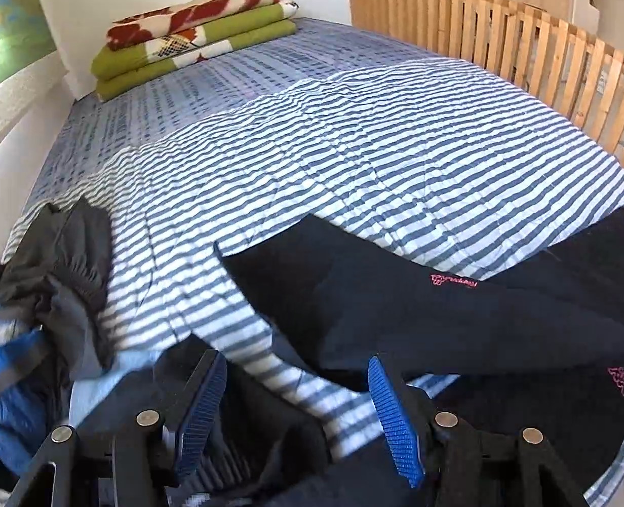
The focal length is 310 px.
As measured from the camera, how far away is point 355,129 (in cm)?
51.1

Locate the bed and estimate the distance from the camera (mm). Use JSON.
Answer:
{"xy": [347, 157], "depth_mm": 464}

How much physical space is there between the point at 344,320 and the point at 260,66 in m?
0.84

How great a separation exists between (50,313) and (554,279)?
604 mm

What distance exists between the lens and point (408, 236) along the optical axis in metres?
0.36

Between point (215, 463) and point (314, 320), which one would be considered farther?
point (314, 320)

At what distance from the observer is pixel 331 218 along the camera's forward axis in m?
0.39

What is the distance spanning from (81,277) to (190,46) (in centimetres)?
105.2

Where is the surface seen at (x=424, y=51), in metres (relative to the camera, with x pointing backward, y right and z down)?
(-0.810, 0.374, -0.661)

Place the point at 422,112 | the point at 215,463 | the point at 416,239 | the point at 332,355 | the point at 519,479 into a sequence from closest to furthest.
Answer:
the point at 519,479 → the point at 215,463 → the point at 332,355 → the point at 416,239 → the point at 422,112

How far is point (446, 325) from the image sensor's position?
253 millimetres

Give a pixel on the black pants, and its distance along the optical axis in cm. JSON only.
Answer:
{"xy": [473, 303], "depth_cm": 26.1}

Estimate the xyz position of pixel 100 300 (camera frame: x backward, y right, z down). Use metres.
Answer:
(-0.338, -0.280, 0.059)

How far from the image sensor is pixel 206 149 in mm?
532

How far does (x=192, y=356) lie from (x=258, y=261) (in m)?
0.14

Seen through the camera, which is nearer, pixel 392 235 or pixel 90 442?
pixel 90 442

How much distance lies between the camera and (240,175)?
1.530ft

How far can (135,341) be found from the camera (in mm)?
306

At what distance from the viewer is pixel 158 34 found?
86.1cm
